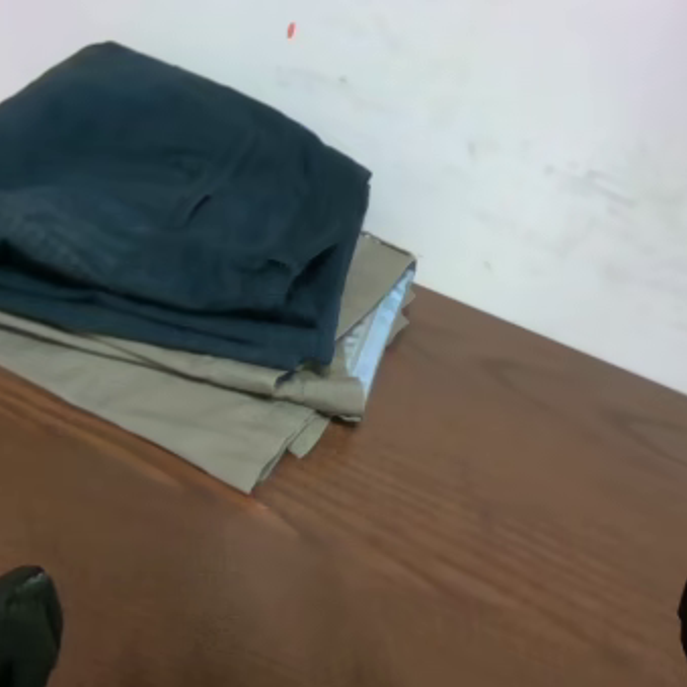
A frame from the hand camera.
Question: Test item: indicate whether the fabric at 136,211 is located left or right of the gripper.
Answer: left

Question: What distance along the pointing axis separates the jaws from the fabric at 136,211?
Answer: About 0.347 metres.

